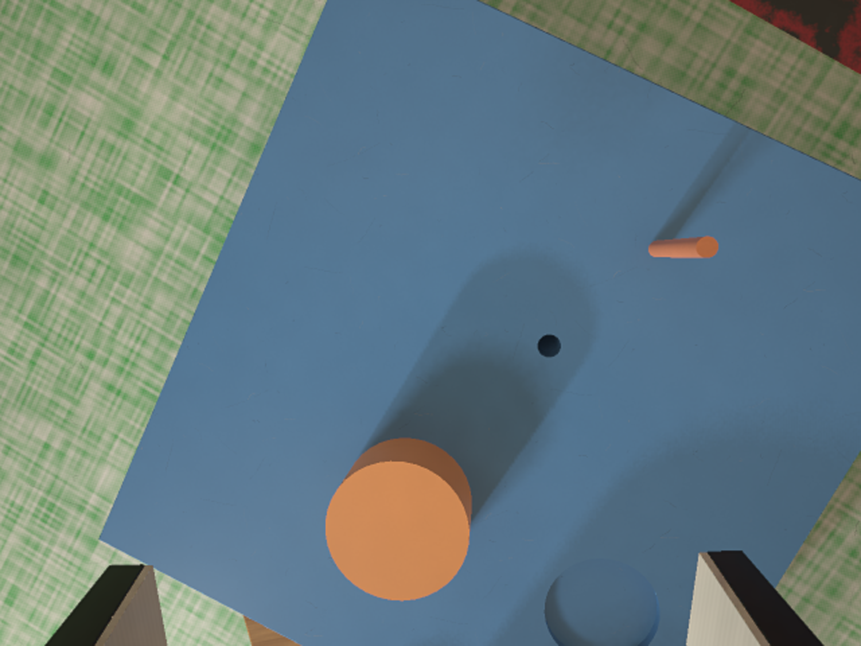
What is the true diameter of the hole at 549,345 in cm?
0.6
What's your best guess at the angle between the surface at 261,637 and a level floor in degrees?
0
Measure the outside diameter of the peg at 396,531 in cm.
3.8
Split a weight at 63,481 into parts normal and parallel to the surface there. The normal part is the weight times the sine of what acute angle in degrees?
90
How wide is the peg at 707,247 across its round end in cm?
0.4
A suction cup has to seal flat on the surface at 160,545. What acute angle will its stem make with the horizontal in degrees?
90
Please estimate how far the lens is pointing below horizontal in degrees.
81
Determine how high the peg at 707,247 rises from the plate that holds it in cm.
3.8
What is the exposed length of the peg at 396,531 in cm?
2.0
